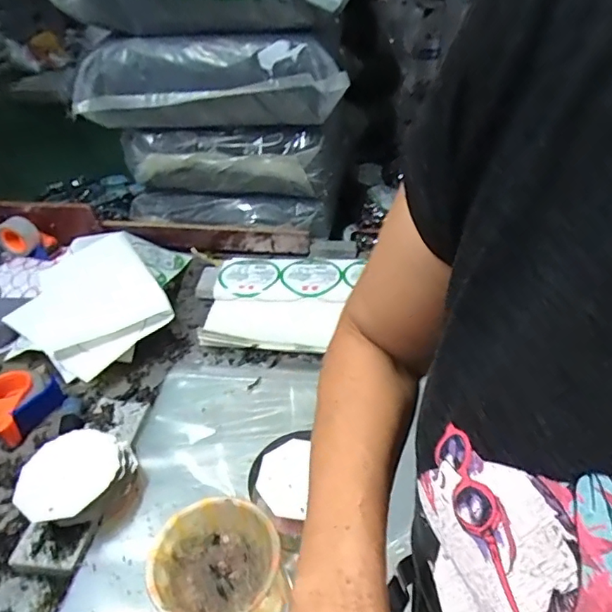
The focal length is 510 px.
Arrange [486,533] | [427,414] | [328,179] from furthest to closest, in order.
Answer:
1. [328,179]
2. [427,414]
3. [486,533]

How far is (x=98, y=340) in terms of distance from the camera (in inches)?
43.95

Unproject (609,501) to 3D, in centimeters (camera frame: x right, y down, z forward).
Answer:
(11.4, 7.4, 19.3)

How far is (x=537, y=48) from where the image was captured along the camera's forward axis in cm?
21.4

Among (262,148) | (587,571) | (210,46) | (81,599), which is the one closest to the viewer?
(587,571)

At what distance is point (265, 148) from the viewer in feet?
4.403

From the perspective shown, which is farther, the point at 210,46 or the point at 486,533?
the point at 210,46

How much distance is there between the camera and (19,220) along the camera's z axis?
4.988 ft

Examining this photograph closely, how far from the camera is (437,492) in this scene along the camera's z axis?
0.275 metres

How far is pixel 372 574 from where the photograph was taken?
0.279 meters

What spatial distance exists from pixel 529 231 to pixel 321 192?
1319mm

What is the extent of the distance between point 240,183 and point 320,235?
279 millimetres

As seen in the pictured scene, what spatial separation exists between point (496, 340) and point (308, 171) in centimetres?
120.4

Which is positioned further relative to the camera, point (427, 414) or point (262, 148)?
point (262, 148)

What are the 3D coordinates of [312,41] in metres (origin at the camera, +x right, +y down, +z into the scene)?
(0.015, -0.596, 1.157)

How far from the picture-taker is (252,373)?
1.128 meters

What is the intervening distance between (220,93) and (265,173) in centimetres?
23.4

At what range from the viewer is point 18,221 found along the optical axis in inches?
60.07

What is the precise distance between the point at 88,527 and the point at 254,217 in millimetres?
937

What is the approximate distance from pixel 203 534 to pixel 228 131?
99.1 cm

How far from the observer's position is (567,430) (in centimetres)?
20.2

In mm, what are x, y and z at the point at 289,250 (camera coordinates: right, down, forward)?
(-49, -167, 1532)

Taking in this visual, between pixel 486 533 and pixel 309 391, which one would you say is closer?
pixel 486 533
